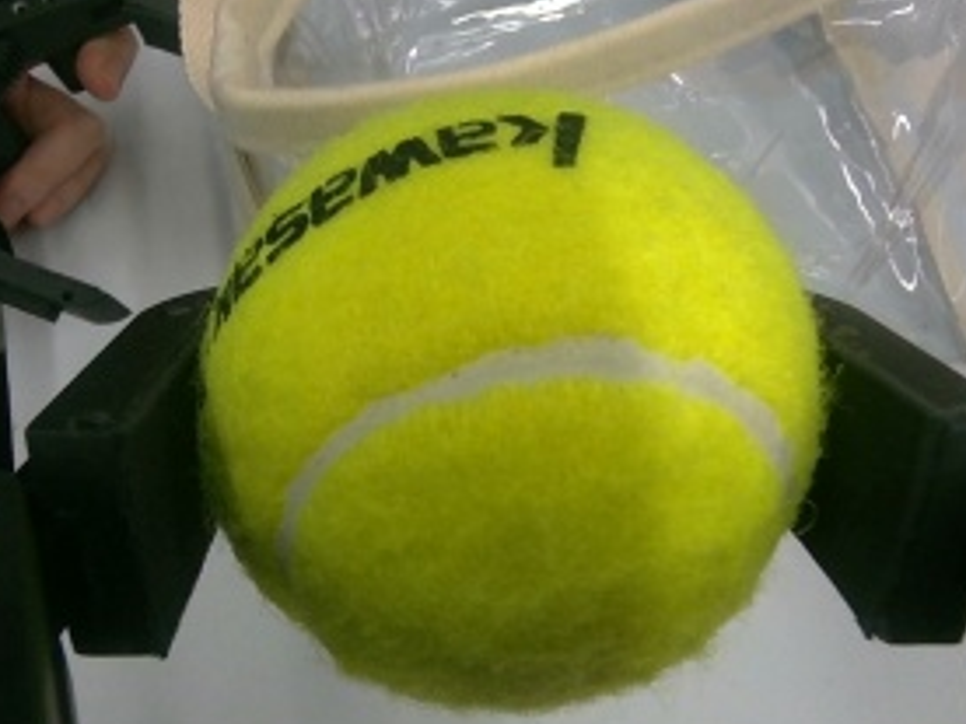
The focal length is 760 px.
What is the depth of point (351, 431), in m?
0.068
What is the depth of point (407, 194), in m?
0.072
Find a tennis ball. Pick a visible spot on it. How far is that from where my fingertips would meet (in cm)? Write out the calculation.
Where the fingertips would meet: pixel (496, 397), depth: about 11.2 cm
Tennis ball: pixel (512, 414), depth: about 6.5 cm
Ahead = object depth - fingertip depth = 6.5 - 11.2 = -4.7 cm
Right of the fingertips: about -0.2 cm
Down from the fingertips: about -0.1 cm
Distance = sqrt(ahead^2 + right^2 + down^2) = sqrt((-4.7)^2 + (-0.2)^2 + (-0.1)^2) = 4.7 cm
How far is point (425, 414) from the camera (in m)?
0.066
